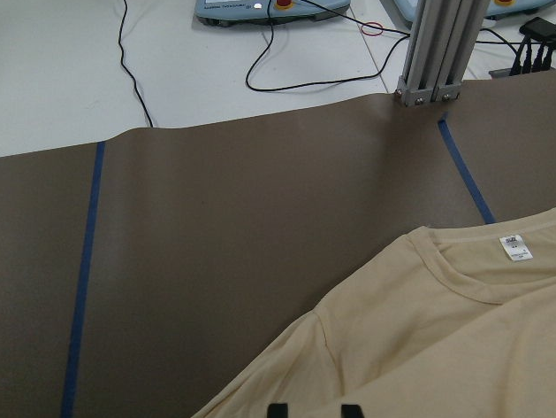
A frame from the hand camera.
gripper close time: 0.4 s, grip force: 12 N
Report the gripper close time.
The gripper close time is 0.4 s.
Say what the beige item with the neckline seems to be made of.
Cotton fabric
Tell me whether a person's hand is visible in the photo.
No, there is no hand visible in the photo.
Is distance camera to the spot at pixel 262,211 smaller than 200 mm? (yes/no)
no
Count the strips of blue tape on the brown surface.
Two strips
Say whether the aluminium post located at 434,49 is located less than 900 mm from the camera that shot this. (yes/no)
yes
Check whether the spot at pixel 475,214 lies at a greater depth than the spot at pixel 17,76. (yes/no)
no
